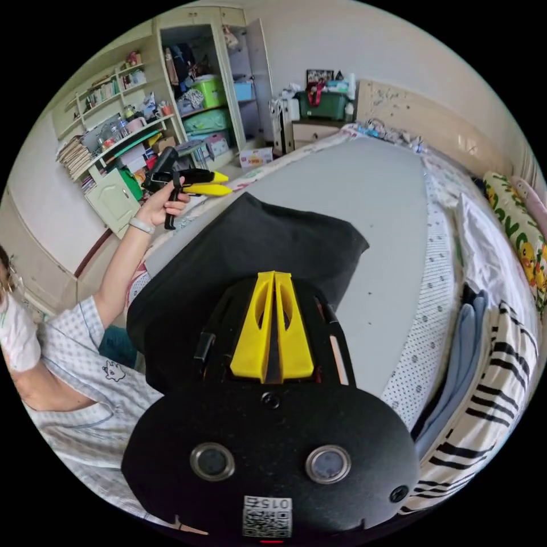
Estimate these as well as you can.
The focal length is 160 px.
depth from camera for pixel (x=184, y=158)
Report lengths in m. 1.359 metres
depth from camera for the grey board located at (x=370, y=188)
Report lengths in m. 0.375 metres
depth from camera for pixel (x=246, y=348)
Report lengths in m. 0.067 metres
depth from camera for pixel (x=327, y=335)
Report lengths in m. 0.072 metres
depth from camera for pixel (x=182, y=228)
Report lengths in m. 0.364 metres
